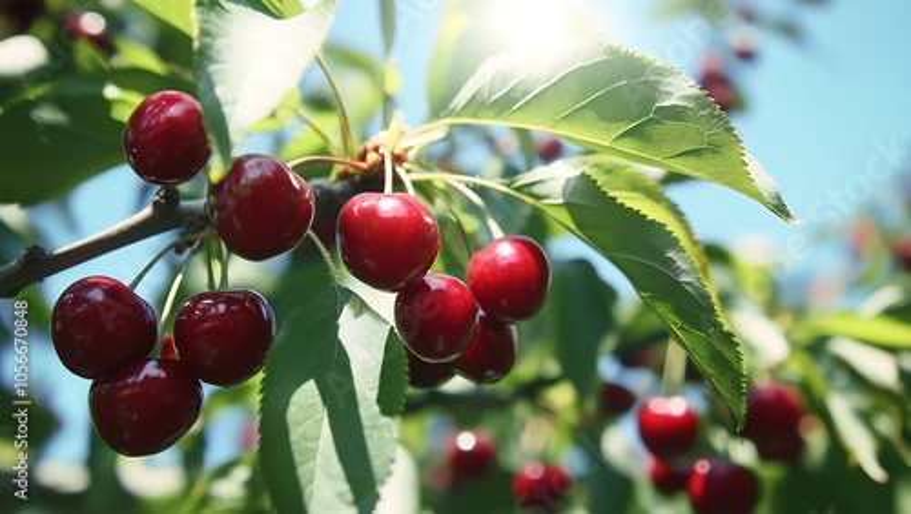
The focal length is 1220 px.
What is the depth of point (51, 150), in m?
0.27
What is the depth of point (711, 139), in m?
0.23
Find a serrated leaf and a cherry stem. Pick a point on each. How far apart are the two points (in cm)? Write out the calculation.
Serrated leaf: at (613, 113), depth ≈ 23.8 cm
Cherry stem: at (341, 108), depth ≈ 26.8 cm
Gap in the image plane ≈ 5.6 cm
Depth gap = 26.8 - 23.8 = 3.0 cm
Total distance = sqrt(gap in the image plane^2 + depth gap^2) = sqrt(5.6^2 + 3.0^2) = 6.4 cm
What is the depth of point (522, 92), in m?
0.25
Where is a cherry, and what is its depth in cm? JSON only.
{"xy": [144, 405], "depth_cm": 22.5}
